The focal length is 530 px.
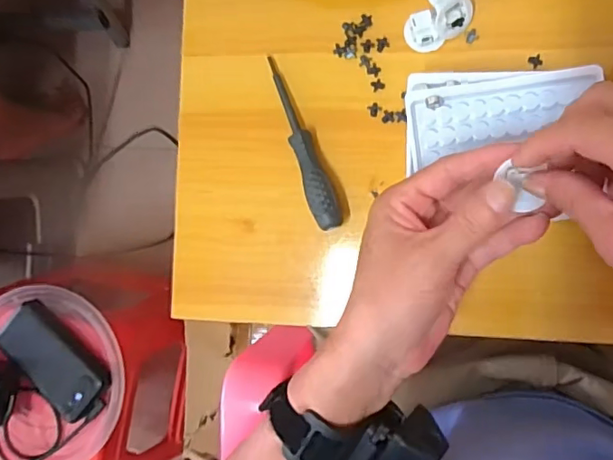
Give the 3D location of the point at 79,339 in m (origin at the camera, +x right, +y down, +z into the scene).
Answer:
(-0.278, 0.131, 0.724)

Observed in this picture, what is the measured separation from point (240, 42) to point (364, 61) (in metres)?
0.100

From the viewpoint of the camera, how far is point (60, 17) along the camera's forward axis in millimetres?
953

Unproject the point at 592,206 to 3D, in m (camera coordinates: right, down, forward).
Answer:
(0.138, -0.011, 0.238)

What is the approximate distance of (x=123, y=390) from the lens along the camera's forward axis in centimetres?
71.1

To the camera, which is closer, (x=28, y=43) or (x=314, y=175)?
(x=314, y=175)

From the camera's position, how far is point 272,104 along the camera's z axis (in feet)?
1.383

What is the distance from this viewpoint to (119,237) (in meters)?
1.049

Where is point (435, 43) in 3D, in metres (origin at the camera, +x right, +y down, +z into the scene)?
(0.099, -0.142, 0.380)

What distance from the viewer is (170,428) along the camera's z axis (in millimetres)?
859

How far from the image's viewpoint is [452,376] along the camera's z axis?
432 millimetres

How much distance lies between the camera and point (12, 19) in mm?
909

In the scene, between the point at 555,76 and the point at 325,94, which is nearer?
the point at 555,76

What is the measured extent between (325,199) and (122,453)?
1.790 feet

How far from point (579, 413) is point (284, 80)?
13.54 inches

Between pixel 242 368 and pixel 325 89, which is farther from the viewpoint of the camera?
pixel 242 368

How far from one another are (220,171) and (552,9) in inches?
11.28

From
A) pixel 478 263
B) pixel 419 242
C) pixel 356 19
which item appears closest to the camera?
pixel 419 242

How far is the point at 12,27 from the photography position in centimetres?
92.1

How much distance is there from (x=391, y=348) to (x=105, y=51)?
86.1 cm

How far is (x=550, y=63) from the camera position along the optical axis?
36.5cm

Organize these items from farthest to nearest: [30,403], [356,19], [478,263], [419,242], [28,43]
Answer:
[28,43] > [30,403] > [356,19] > [478,263] > [419,242]

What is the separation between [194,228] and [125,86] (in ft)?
2.148
